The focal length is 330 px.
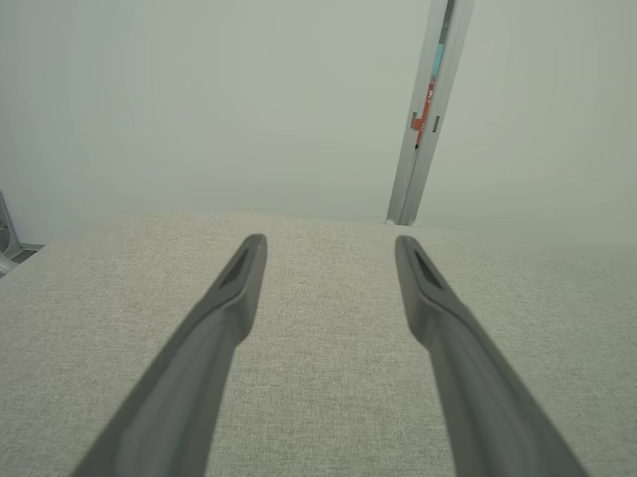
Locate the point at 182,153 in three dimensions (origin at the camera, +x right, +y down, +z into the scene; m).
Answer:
(-0.315, -0.199, 0.745)

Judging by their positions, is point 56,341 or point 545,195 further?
point 545,195

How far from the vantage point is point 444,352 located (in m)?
0.072

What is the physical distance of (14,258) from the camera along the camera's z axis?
0.861 metres

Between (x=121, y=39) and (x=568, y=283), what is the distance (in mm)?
873

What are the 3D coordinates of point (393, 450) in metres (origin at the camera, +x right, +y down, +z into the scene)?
(0.047, 0.134, 0.205)

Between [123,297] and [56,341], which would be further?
[123,297]

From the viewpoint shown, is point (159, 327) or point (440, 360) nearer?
point (440, 360)

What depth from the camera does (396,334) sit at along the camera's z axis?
285mm

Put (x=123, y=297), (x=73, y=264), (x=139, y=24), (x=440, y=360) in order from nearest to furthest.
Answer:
(x=440, y=360) → (x=123, y=297) → (x=73, y=264) → (x=139, y=24)

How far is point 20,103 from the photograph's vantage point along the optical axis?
0.691 meters

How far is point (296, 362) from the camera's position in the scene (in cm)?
25.2

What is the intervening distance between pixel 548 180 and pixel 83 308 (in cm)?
92.2

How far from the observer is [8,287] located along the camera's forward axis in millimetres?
316

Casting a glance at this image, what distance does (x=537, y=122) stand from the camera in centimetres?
69.7

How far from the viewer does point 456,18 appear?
23.83 inches

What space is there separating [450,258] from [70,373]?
39.5cm

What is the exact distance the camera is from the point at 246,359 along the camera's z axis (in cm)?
25.1

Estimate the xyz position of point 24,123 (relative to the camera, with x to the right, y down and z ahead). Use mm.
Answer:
(-674, -264, 712)

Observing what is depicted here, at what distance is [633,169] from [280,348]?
96.3cm

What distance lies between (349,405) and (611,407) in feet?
0.671

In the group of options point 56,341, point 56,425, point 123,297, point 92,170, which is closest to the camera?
point 56,425

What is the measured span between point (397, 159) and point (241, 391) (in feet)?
2.093
